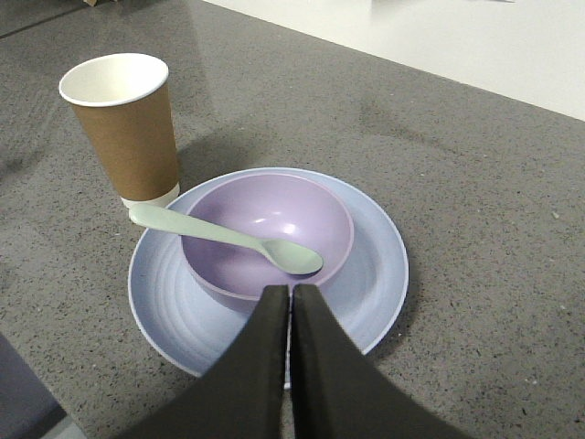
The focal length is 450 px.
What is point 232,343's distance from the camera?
0.289 ft

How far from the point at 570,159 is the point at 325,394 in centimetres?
53.9

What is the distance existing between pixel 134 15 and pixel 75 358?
0.70m

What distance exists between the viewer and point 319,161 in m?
0.52

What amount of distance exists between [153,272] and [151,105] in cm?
13.9

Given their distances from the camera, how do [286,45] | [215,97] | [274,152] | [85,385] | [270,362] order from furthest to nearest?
1. [286,45]
2. [215,97]
3. [274,152]
4. [85,385]
5. [270,362]

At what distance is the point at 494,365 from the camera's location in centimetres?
33.5

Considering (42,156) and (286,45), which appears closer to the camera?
(42,156)

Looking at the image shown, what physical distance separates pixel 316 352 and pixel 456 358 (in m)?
0.29

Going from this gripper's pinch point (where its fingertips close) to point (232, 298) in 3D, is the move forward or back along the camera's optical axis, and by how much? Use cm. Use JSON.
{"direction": "forward", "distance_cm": 19.6}

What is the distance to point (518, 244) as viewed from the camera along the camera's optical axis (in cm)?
42.0

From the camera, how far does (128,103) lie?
0.37 meters

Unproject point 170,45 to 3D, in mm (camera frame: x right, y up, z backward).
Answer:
(-201, 269, -751)

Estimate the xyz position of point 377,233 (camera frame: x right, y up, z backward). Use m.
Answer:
(0.074, -0.022, -0.403)

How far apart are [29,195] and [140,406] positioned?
0.29m

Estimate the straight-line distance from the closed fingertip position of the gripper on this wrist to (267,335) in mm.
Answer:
31

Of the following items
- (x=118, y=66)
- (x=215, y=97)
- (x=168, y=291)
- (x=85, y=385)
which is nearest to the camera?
(x=85, y=385)

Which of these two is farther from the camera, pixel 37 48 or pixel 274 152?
pixel 37 48

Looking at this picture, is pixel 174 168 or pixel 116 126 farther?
pixel 174 168

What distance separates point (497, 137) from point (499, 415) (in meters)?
0.34

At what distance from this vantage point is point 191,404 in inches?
2.63

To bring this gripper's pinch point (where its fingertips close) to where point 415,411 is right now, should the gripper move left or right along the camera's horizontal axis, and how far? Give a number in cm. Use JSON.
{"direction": "right", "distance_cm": 1.7}

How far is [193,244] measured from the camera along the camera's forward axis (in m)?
0.36

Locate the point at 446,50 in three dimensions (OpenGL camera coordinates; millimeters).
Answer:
(210, 217, -628)

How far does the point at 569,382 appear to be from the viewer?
0.33 metres

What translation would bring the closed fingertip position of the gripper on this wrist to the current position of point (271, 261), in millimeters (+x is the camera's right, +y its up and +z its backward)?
(-17, -12, -245)

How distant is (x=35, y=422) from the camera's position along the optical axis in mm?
318
